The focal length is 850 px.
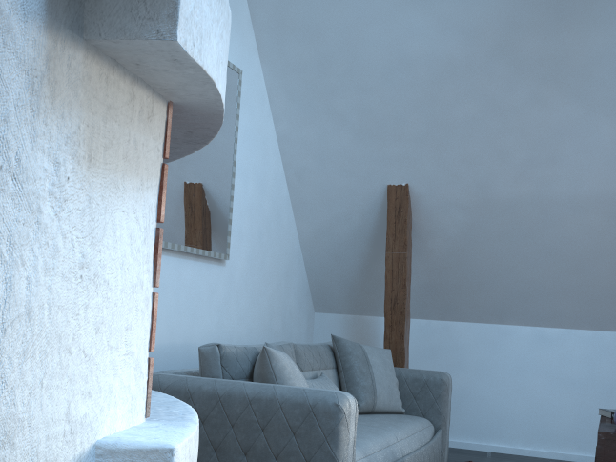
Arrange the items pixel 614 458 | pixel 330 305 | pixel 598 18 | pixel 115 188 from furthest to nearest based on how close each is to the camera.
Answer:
pixel 330 305
pixel 598 18
pixel 614 458
pixel 115 188

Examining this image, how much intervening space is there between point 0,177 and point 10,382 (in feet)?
1.03

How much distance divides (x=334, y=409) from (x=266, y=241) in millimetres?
2602

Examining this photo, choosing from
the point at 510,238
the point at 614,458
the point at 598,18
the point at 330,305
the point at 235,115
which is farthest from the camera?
the point at 330,305

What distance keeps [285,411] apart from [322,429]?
17 cm

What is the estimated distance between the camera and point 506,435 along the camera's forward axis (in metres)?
6.17

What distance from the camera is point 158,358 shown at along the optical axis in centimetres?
450

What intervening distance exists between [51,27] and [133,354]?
2.24 feet

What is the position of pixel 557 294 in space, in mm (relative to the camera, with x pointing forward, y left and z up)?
(5977, -1770, -454)

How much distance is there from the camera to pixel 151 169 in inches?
71.9

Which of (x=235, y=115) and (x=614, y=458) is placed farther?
(x=235, y=115)

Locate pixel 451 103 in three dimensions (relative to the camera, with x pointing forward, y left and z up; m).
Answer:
(5.41, -0.91, 0.81)

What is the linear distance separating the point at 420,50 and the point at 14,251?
4.27m

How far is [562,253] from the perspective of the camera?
5.78 metres

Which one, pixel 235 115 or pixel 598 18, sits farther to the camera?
pixel 235 115

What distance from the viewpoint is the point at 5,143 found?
1.31 meters

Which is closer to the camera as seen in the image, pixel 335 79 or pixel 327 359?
pixel 327 359

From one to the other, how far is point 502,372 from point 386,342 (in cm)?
97

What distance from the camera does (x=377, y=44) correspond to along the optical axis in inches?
210

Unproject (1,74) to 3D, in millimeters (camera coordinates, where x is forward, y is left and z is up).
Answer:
(1306, 466, 237)

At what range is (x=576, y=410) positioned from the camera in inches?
237

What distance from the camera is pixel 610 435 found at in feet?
12.1

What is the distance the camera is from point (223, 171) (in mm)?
5115
